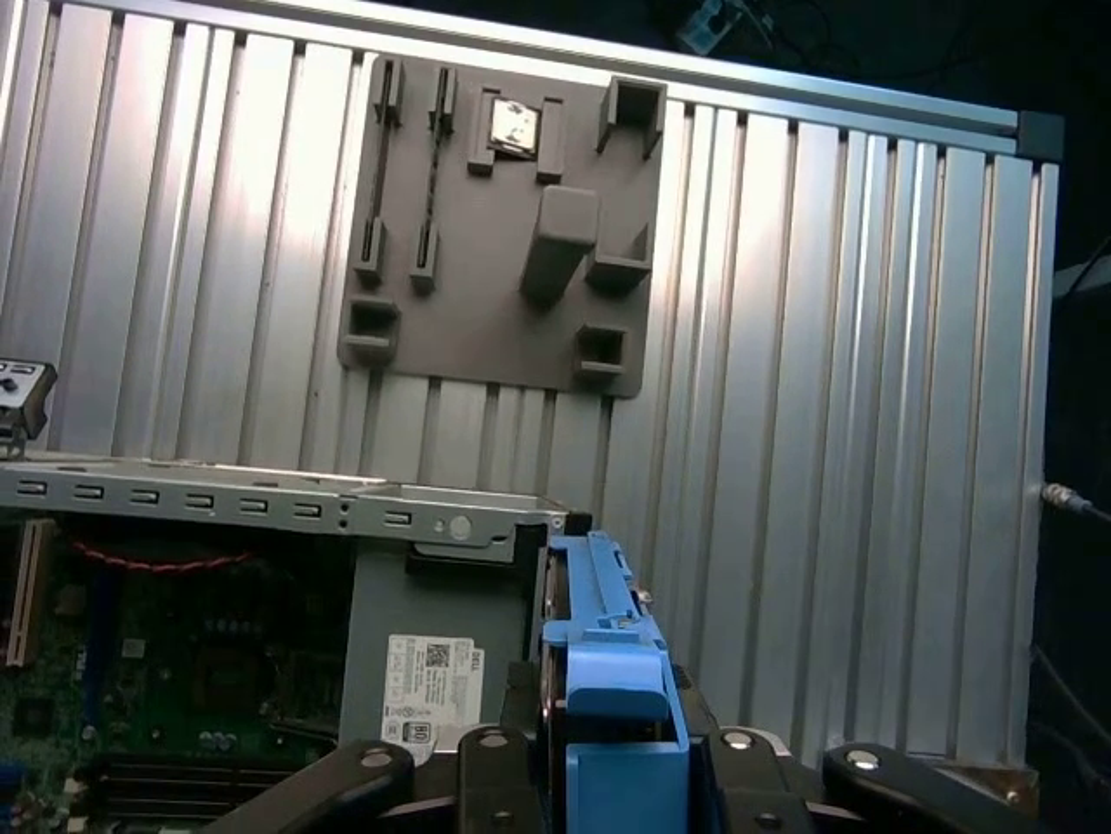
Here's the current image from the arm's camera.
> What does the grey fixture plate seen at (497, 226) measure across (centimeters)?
20.0 centimeters
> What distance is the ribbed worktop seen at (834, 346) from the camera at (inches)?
19.7 inches
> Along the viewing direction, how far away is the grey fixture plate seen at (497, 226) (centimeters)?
46.9 centimeters
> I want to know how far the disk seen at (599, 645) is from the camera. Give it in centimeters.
12.3 centimeters
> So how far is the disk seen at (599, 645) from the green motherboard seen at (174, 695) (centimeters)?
40.4 centimeters
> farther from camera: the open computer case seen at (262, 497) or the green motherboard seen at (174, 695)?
the green motherboard
